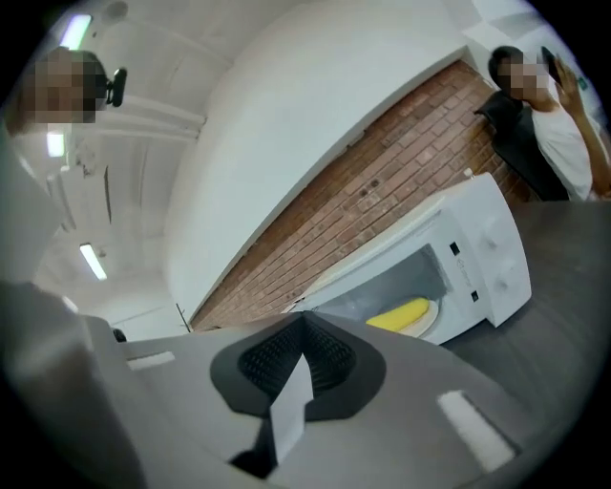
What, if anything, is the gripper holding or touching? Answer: The gripper does not appear to be holding or touching any object.
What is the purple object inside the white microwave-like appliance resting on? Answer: It's yellow, not purple, and rests on a plate.
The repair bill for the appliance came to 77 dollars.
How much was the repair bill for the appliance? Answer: The repair bill was 77 dollars.
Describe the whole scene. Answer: A wide, tilted fisheye view shows a white microwave-like appliance with its front open and a yellow object on a plate inside. Behind it are a brick surface and a plain white wall, with bright ceiling lights at the left. Two people are partly visible at the sides, and one on the right wears a white top.
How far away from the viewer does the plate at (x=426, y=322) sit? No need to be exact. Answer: 23 cm
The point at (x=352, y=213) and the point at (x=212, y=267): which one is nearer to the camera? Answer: the point at (x=352, y=213)
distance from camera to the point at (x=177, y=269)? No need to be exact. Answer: 189 cm
